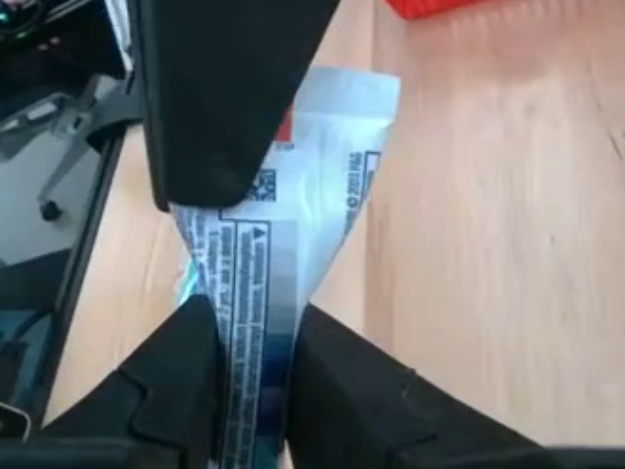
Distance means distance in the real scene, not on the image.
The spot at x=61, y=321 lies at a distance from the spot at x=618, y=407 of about 299 mm.
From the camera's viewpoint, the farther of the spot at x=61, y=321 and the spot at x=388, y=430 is the spot at x=61, y=321.
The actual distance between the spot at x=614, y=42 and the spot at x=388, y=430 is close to 291 mm.
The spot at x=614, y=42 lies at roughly 303 mm from the camera.
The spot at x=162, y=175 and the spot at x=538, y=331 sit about 204 mm from each other.
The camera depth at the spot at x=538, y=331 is 252 mm.
